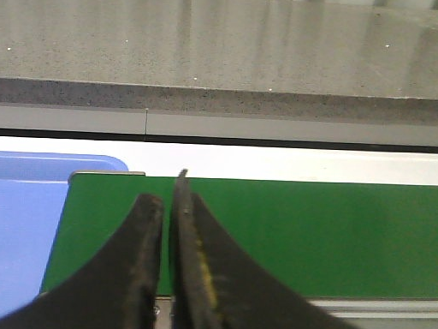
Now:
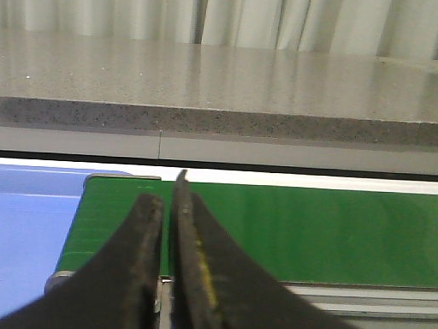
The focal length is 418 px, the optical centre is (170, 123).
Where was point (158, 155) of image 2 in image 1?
[144, 130]
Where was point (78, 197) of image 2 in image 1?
[65, 186]
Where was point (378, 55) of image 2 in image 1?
[375, 4]
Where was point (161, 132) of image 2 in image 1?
[147, 110]
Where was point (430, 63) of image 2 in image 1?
[427, 15]
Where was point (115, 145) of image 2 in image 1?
[102, 122]
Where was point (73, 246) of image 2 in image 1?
[57, 260]
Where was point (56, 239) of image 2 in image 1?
[44, 232]
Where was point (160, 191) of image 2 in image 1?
[143, 189]
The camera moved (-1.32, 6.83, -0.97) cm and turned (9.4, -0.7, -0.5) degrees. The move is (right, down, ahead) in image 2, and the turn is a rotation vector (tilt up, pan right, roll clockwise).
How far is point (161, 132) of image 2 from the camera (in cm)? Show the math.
In image 1: (147, 110)
Lens distortion: small
Without the rotation = (147, 110) rotated by (-9.4, 0.7, 0.5) degrees = (152, 179)
Shift in y = 179 - 132 = 47 px
Pixels from centre = 179 - 123 = 56 px
Depth = (focal length * move down - pixels from centre * move ahead) / shift = (418 * 6.83 - 56 * (-0.97)) / 47 = (2854.94 - (-54.32)) / 47 = 2909.26 / 47 = 61.9 cm
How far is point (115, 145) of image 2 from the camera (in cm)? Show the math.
In image 1: (102, 122)
Lens distortion: small
Without the rotation = (102, 122) rotated by (-9.4, 0.7, 0.5) degrees = (106, 191)
Shift in y = 191 - 145 = 46 px
Pixels from centre = 191 - 123 = 68 px
Depth = (focal length * move down - pixels from centre * move ahead) / shift = (418 * 6.83 - 68 * (-0.97)) / 46 = (2854.94 - (-65.96)) / 46 = 2920.9 / 46 = 63.5 cm
